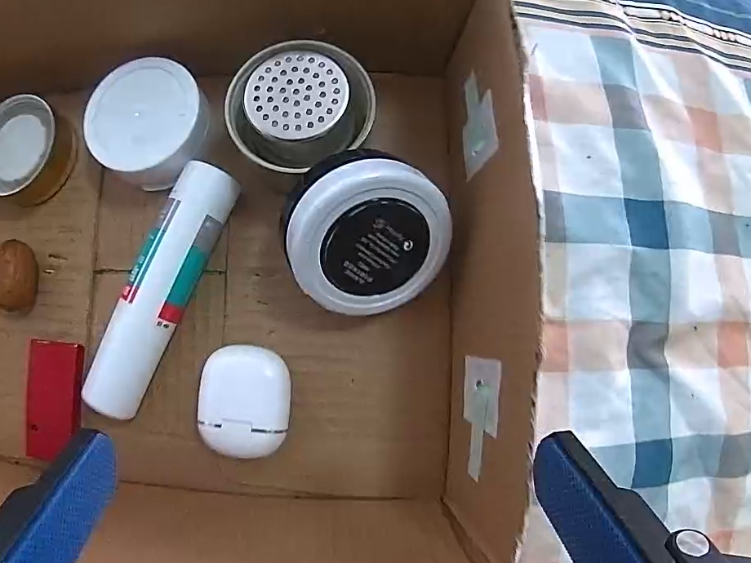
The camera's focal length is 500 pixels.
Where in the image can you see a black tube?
I don't see a black tube.
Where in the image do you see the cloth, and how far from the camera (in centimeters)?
<687, 243>, 22.9 centimeters
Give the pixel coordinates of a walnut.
<11, 274>
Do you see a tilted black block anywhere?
no
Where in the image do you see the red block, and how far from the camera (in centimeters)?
<53, 393>, 22.9 centimeters
